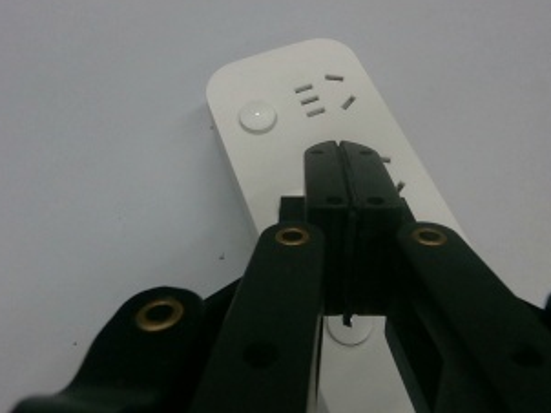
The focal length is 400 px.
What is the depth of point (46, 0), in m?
0.227
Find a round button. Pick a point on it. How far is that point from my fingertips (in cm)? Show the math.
Where the fingertips would meet: pixel (343, 200), depth: about 11.2 cm
Round button: pixel (256, 116), depth: about 15.8 cm
Forward = object depth - fingertip depth = 15.8 - 11.2 = 4.6 cm
Right of the fingertips: about -3.1 cm
Down from the fingertips: about -3.3 cm
Distance = sqrt(forward^2 + right^2 + down^2) = sqrt(4.6^2 + (-3.1)^2 + (-3.3)^2) = 6.5 cm
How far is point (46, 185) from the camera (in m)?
0.179
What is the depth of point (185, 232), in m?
0.171
